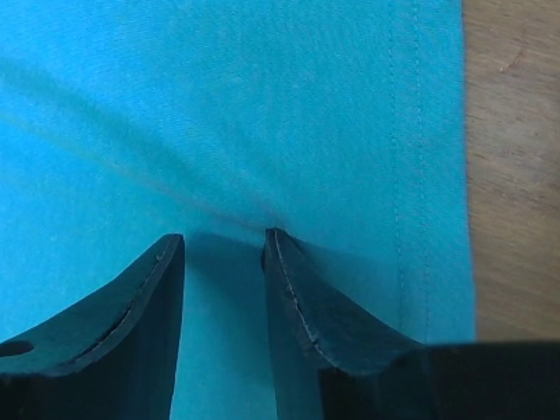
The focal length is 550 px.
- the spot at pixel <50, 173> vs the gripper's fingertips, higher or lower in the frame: higher
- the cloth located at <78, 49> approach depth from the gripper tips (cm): 4.4
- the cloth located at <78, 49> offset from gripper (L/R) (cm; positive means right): -4.0
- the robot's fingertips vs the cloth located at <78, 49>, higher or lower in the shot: lower
